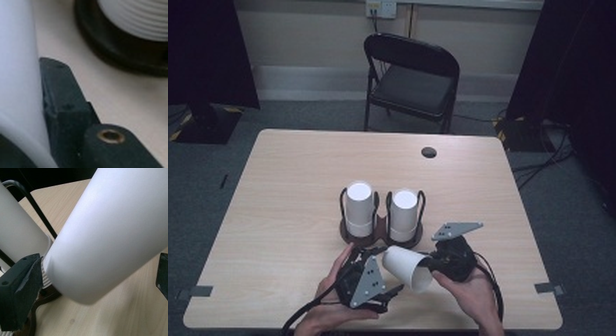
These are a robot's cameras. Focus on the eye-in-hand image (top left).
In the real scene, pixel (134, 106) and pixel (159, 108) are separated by 13 millimeters, point to point.
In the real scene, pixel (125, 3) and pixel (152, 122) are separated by 66 millimeters, point to point.
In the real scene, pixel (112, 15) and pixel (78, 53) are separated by 31 millimeters, point to point.
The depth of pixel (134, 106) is 192 millimeters.
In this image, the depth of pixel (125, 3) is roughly 176 millimeters.
